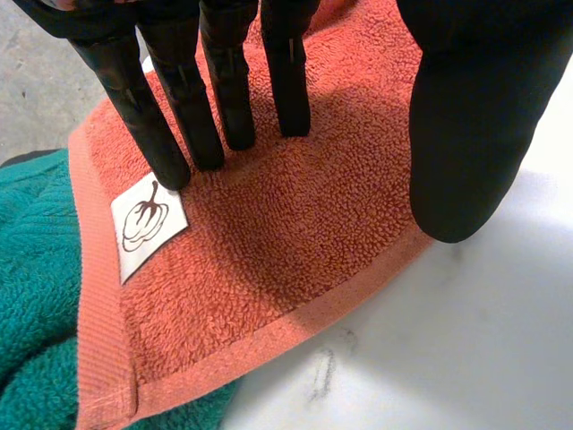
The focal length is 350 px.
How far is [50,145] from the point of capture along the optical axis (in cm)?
52.7

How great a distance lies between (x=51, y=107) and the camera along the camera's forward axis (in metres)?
0.52

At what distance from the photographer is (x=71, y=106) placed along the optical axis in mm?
535

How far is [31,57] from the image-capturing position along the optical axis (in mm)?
495

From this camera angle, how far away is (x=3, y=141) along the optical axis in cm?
49.1

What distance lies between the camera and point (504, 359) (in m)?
0.14
